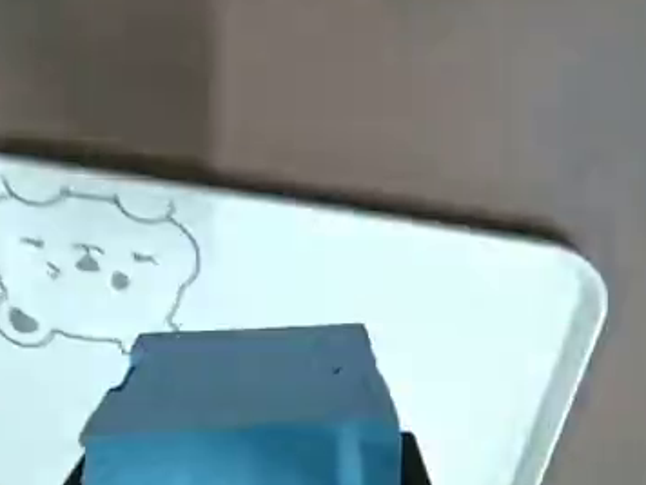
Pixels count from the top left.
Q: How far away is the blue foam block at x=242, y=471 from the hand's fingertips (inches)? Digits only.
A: 1.4
